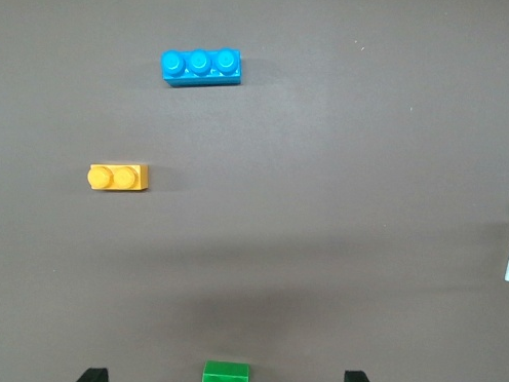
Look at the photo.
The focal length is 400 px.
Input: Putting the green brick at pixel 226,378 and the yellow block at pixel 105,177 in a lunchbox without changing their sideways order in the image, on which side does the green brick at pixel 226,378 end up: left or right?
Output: Right.
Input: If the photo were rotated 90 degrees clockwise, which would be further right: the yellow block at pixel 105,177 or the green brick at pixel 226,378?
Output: The yellow block.
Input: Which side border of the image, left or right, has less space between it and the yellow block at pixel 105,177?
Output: Left.
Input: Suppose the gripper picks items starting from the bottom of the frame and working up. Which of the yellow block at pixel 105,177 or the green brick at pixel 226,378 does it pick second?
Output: The yellow block.
